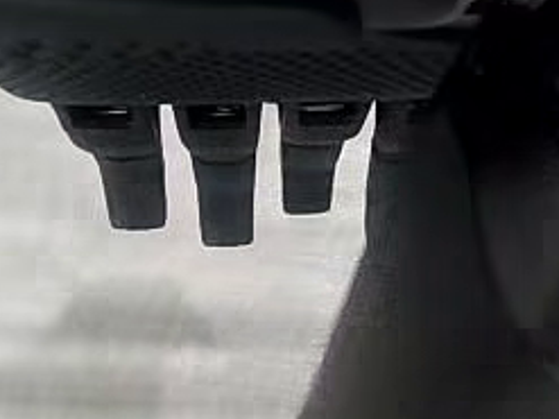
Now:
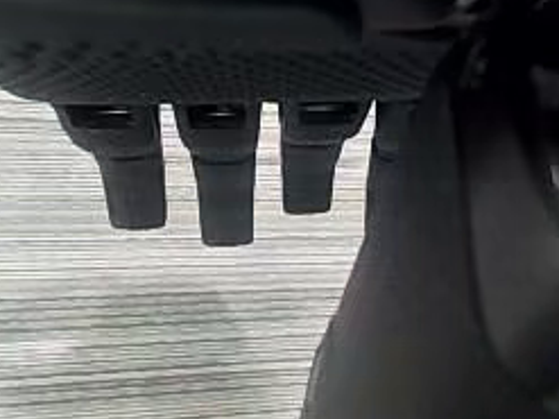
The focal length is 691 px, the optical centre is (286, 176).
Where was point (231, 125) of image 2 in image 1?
on the gripper
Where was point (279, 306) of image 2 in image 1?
hidden
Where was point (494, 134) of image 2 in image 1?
on the gripper
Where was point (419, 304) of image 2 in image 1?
on the gripper
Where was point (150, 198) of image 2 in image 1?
on the gripper
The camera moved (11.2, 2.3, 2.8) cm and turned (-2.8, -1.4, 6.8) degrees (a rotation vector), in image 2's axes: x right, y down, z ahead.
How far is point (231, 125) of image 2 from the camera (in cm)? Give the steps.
Same point in image 1: it moves with the camera, so can't triangulate
Estimated depth ~ 12.6 cm
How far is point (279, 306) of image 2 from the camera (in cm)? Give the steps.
Same point in image 1: hidden, so can't triangulate
Estimated depth ~ 58.4 cm
